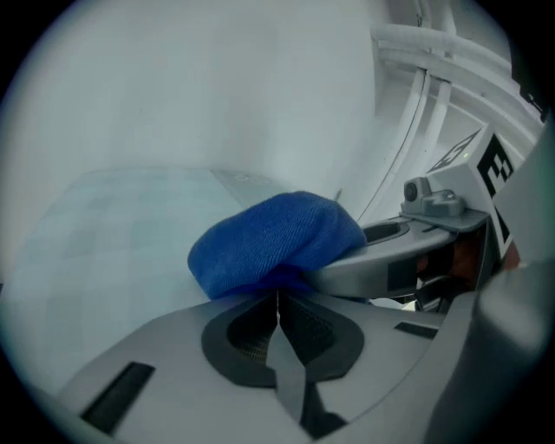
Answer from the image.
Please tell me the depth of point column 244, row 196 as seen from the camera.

38.1 cm

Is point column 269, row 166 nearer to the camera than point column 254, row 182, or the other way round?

Point column 254, row 182

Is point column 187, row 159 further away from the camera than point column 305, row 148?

No

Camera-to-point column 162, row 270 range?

13.5 cm

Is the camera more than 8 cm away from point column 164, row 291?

Yes

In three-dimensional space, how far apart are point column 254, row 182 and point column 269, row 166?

13.8 cm

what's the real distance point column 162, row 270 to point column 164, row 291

3.0 cm

